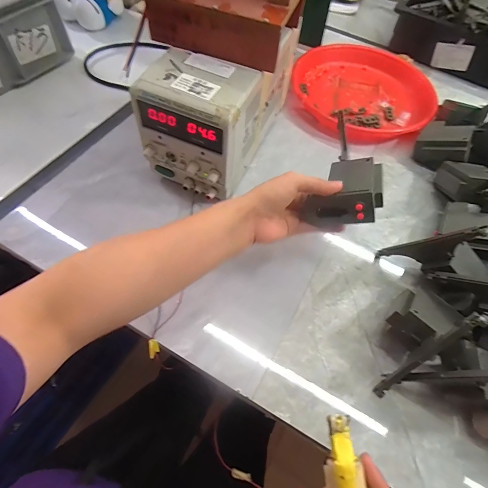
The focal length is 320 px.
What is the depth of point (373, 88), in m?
0.597
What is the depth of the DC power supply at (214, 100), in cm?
47.0
